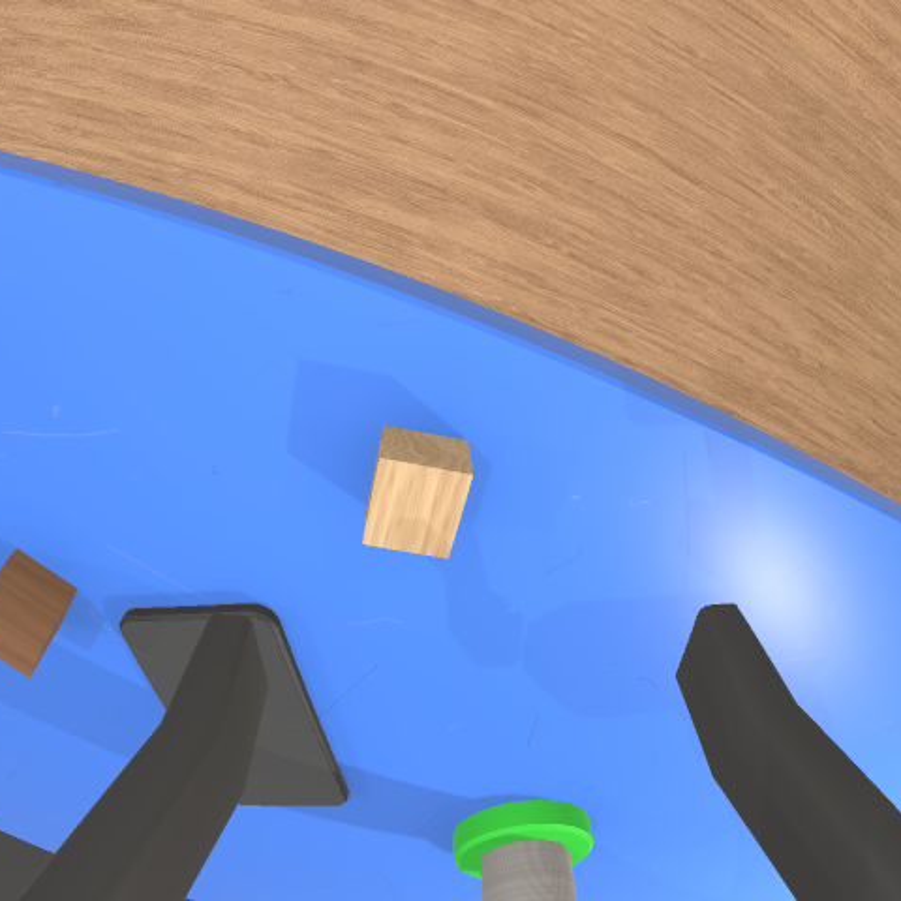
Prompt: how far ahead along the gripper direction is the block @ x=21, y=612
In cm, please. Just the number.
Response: 7.8

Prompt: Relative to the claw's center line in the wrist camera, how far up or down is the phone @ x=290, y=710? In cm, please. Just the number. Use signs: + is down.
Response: 15.0

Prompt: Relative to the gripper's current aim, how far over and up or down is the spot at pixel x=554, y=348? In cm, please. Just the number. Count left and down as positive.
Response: [-3.4, -2.1]

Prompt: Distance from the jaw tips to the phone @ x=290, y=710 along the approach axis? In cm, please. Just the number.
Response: 10.0

